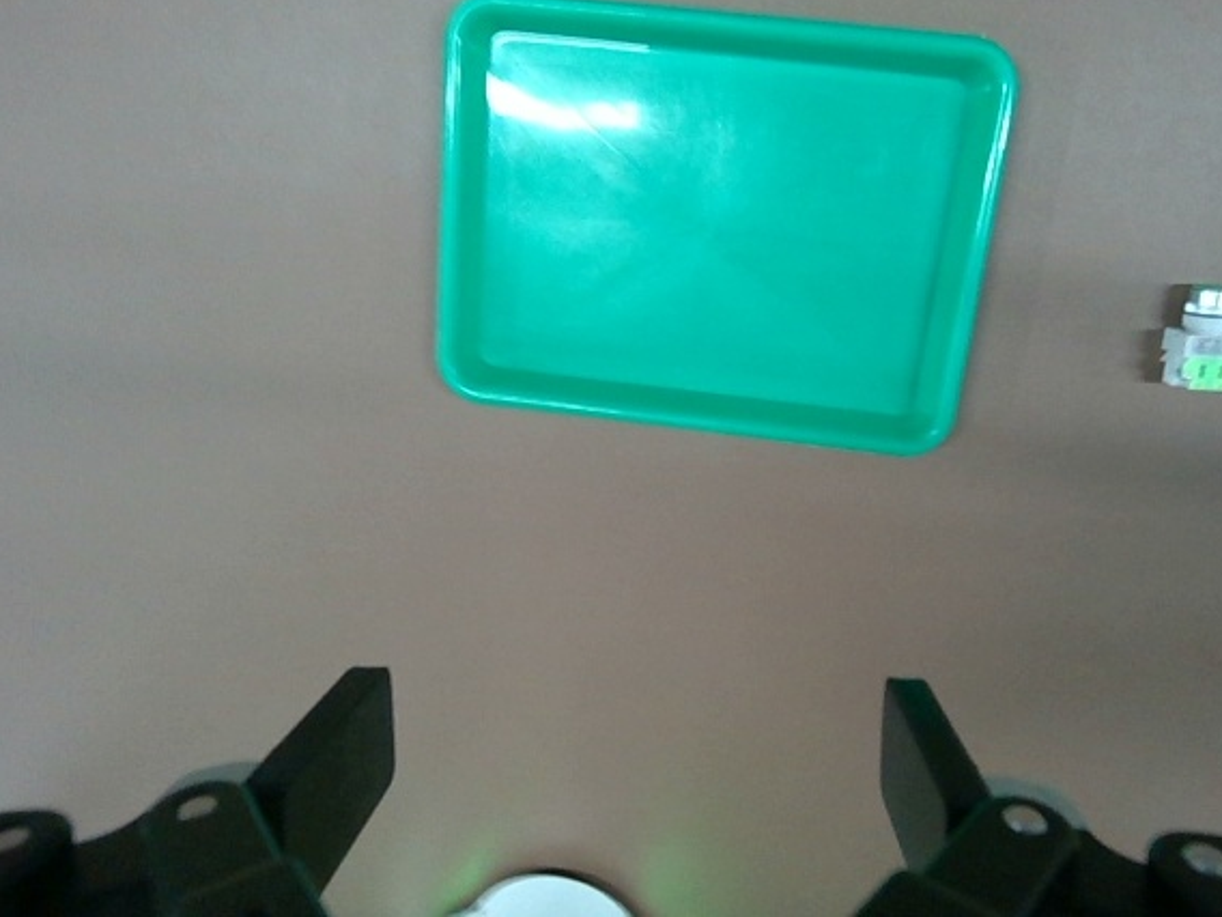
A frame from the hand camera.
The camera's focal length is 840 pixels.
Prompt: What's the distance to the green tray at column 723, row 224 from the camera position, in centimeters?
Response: ~53.3 cm

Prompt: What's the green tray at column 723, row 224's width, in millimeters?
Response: ~340 mm

